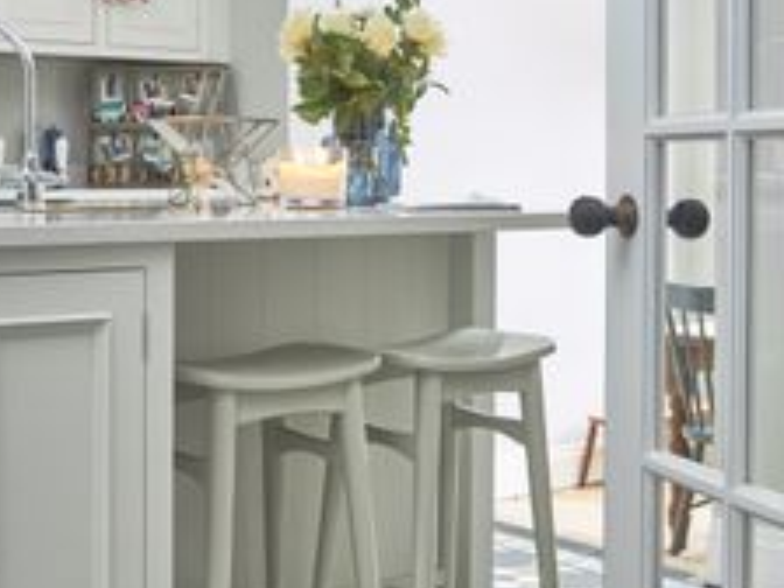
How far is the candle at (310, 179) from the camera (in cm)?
342.4
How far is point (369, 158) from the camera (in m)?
3.189
